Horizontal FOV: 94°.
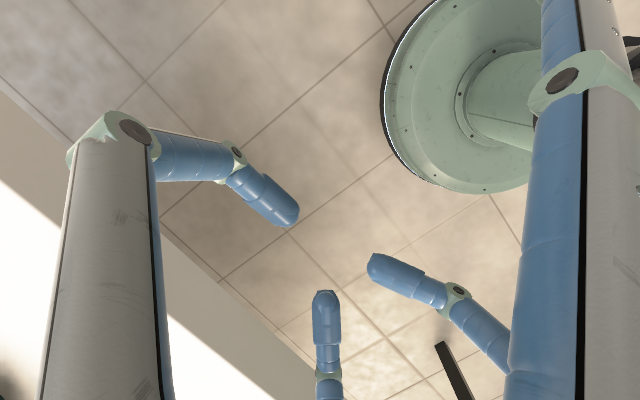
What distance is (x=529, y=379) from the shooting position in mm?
36

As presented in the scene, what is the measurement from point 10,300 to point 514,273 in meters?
1.285

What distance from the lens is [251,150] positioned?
91.3cm

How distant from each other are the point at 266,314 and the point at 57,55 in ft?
3.348

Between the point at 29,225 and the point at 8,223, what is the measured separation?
1.2 cm

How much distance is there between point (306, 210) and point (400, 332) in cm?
63.6

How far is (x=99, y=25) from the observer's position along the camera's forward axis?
787mm

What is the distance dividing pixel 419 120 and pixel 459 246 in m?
0.601

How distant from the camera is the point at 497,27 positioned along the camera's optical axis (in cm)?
56.1

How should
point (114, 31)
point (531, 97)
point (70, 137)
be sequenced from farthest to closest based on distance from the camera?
point (70, 137) > point (114, 31) > point (531, 97)

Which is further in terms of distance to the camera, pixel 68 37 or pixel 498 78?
pixel 68 37

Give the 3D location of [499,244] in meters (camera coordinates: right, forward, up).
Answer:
(0.621, 1.044, -0.154)

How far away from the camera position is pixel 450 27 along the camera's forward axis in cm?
56.1

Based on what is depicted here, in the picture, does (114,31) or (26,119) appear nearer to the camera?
(26,119)

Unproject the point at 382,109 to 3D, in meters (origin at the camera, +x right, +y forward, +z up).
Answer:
(0.144, 0.697, 0.209)

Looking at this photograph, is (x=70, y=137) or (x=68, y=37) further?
(x=70, y=137)

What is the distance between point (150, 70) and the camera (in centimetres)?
82.8

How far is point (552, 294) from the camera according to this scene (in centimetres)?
3.9

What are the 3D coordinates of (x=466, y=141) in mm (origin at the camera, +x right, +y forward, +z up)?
(310, 639, 124)

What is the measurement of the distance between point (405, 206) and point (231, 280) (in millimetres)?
663

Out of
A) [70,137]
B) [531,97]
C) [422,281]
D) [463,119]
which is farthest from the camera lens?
[70,137]

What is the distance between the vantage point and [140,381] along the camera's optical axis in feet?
0.123

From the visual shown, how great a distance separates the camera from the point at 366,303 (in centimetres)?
113.1
